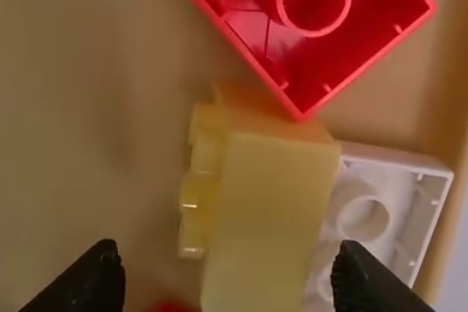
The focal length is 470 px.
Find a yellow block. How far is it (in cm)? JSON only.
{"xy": [255, 193], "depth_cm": 8.3}
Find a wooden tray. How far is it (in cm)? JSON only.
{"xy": [28, 58], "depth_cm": 10.0}
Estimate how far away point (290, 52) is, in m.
0.100
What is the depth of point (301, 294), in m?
0.089
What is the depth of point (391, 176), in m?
0.102
